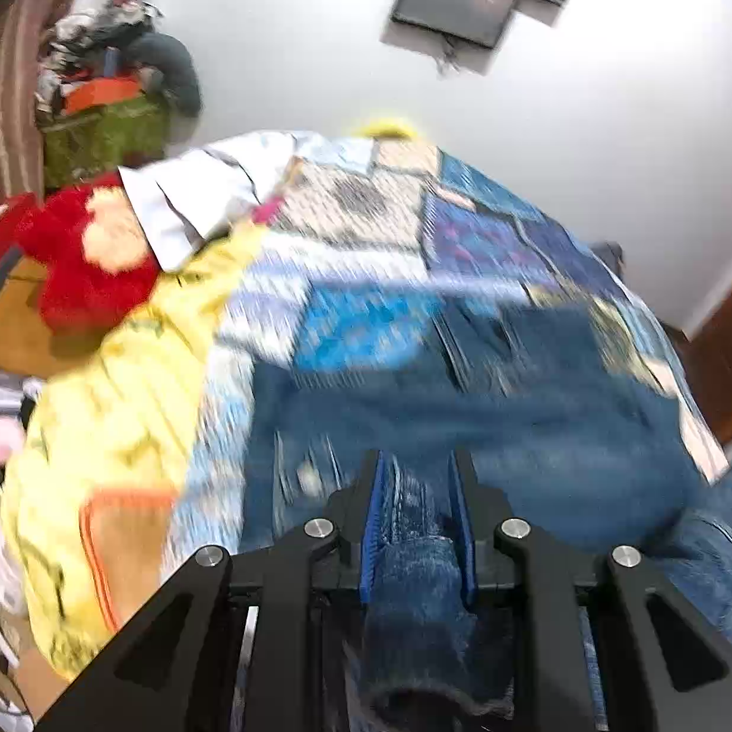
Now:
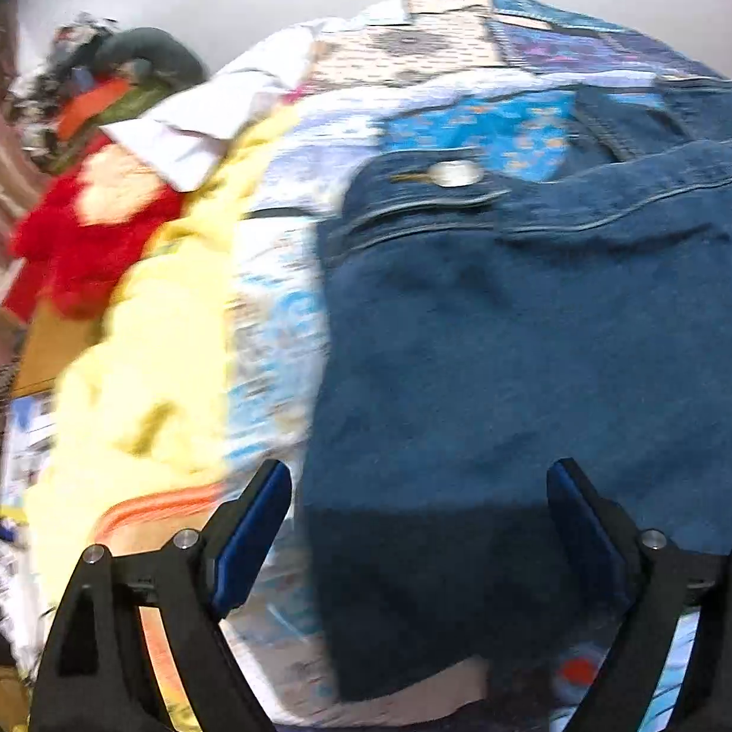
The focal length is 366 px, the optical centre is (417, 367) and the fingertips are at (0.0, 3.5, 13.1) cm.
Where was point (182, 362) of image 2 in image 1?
[167, 421]
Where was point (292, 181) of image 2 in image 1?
[245, 320]
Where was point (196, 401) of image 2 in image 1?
[171, 444]
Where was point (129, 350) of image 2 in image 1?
[128, 398]
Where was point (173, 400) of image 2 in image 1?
[156, 439]
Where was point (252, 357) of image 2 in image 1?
[209, 432]
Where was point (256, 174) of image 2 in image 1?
[223, 292]
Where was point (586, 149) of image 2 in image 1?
[433, 352]
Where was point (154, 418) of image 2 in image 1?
[139, 445]
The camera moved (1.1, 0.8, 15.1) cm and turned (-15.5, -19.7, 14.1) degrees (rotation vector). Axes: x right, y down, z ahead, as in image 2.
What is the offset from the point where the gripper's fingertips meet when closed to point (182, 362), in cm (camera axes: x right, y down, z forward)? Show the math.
Match in image 1: (167, 421)
Lens distortion: too large to triangulate
Depth ≈ 14.1 cm
Right of the camera ≈ -10.7 cm
Down from the camera ≈ -0.2 cm
Offset = (right, down, depth) - fingertips = (-10.7, -0.2, 14.1) - (0.0, 3.5, 13.1) = (-10.7, -3.7, 1.0) cm
Is that point where the fingertips would close? no
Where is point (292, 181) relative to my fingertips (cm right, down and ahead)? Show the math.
Match in image 1: (245, 320)
Lens distortion: too large to triangulate
Depth ≈ 20.6 cm
Right of the camera ≈ -8.1 cm
Down from the camera ≈ -12.1 cm
Offset = (right, down, depth) - fingertips = (-8.1, -12.1, 20.6) - (0.0, 3.5, 13.1) = (-8.1, -15.6, 7.5) cm
Is that point where the fingertips would close? no
